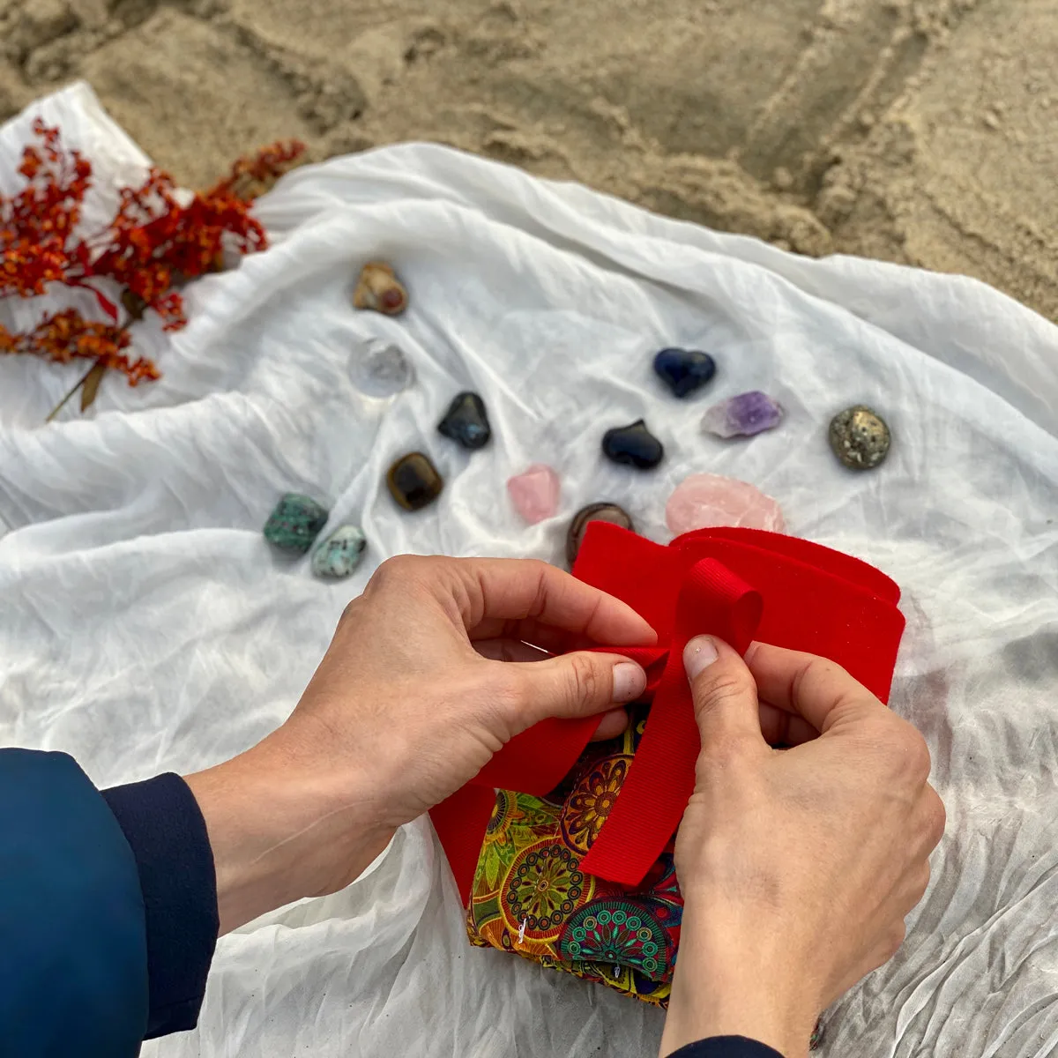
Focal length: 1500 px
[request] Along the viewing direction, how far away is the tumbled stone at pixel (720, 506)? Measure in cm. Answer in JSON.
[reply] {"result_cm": 64.6}
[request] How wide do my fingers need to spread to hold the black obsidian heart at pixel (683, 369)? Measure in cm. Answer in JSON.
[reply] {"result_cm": 2.8}
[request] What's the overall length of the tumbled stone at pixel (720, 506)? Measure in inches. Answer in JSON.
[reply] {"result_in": 2.0}
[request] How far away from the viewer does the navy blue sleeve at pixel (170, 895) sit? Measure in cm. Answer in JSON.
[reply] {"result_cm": 50.0}
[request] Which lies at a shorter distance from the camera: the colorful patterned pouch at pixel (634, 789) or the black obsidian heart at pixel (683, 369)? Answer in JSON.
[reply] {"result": "colorful patterned pouch"}
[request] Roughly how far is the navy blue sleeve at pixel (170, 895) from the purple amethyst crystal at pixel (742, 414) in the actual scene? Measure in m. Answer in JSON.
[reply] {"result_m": 0.321}
